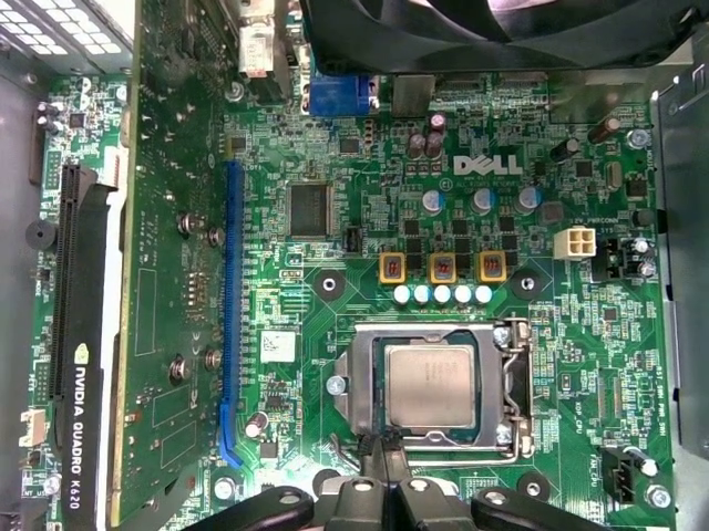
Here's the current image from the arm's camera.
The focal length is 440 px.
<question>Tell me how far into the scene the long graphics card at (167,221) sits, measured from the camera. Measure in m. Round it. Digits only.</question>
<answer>0.12</answer>
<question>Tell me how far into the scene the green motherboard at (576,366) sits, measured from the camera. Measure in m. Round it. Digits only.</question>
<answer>0.16</answer>
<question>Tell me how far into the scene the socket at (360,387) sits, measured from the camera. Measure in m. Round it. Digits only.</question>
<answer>0.16</answer>
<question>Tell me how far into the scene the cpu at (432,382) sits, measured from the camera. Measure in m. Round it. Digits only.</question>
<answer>0.16</answer>
